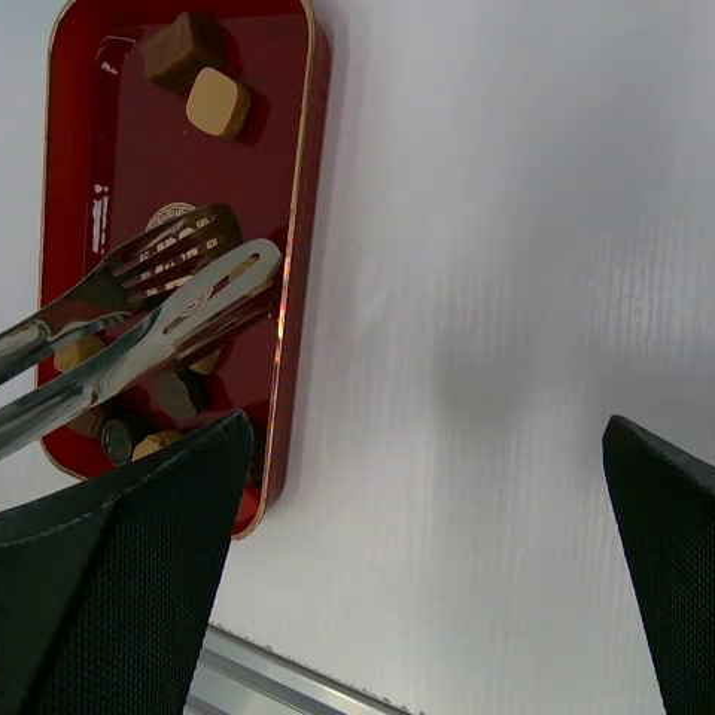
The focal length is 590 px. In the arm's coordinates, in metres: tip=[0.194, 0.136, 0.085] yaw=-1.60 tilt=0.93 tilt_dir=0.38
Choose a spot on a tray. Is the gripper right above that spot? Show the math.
Tray: at (91, 134)
Going straight down, the gripper lands at: (518, 399)
Gap right in the image ≈ -0.235 m
Gap up in the image ≈ 0.125 m
Image right, in the arm's axes = (cos(yaw), sin(yaw)) = (cos(-1.60), sin(-1.60)) = (-0.029, -1.000)
Image up, in the arm's axes = (-sin(yaw), cos(yaw)) = (1.000, -0.029)
Move = gap right * image right + gap up * image up = -0.235 * (-0.029, -1.000) + 0.125 * (1.000, -0.029) = (0.132, 0.231) m
New position = tip + move = (0.194, 0.136) + (0.132, 0.231) = (0.326, 0.367) m
Length of the move = sqrt(0.132^2 + 0.231^2) = 0.266 m
Lined up (within 0.02 m)? 0.266 >= 0.02, so no
